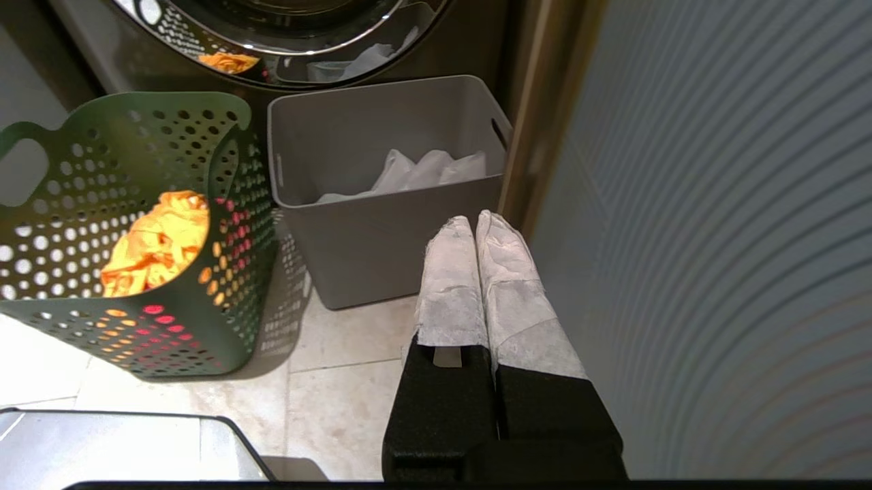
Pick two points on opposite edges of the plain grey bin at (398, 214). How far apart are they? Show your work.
True span: about 37.4 cm
Opposite edges: (382, 84), (409, 294)
Span in pixels = sqrt((409 - 382)^2 + (294 - 84)^2) = 212 px
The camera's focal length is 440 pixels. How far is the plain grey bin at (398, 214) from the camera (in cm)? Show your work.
Depth = focal length * true span / span in pixels = 440 * 37.4 / 212 = 77.6 cm
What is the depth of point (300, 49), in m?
0.682
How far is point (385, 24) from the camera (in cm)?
67.9
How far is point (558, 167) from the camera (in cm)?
49.2
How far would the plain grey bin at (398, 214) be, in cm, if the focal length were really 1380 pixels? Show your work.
Depth = focal length * true span / span in pixels = 1380 * 37.4 / 212 = 243.5 cm
